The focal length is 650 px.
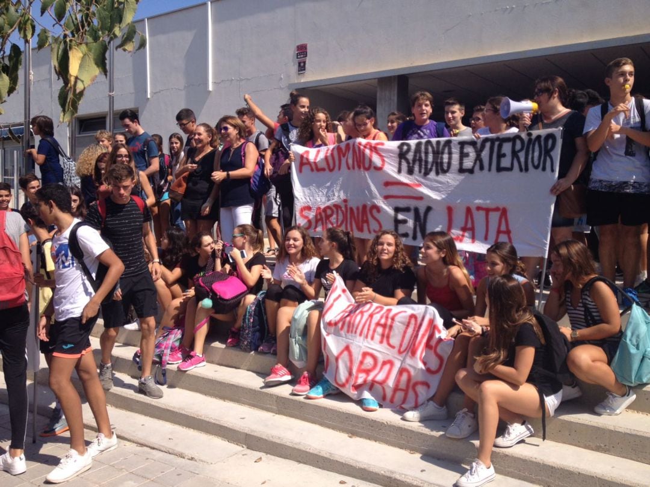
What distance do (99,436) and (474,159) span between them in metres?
3.80

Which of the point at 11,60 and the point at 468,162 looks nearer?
the point at 11,60

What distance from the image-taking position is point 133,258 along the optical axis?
5629 mm

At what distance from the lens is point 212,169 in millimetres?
7488

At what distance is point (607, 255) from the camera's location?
5270mm

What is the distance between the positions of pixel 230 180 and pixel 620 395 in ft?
15.0

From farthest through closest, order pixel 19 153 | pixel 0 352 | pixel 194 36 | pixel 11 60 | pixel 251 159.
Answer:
pixel 19 153 > pixel 194 36 > pixel 251 159 > pixel 0 352 > pixel 11 60

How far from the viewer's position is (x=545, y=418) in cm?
408

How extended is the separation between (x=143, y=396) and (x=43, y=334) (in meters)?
1.27

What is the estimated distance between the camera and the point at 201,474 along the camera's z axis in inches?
178

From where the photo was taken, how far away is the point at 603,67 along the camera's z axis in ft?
33.4

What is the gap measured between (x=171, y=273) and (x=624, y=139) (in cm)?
446

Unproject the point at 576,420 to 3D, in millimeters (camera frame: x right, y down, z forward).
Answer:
(1575, 1108, 4082)

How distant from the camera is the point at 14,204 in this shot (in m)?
17.0

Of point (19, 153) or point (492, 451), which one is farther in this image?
point (19, 153)

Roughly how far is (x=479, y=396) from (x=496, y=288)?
2.25ft

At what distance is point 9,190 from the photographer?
6.52 meters

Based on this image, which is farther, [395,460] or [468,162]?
[468,162]

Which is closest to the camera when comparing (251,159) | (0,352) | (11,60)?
(11,60)

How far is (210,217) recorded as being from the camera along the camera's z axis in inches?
298

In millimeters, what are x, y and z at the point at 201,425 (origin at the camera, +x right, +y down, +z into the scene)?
(-1001, 1479, 5285)

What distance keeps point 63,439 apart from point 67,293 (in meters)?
1.53

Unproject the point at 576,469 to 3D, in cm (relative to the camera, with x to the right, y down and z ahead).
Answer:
(145, 131, 377)
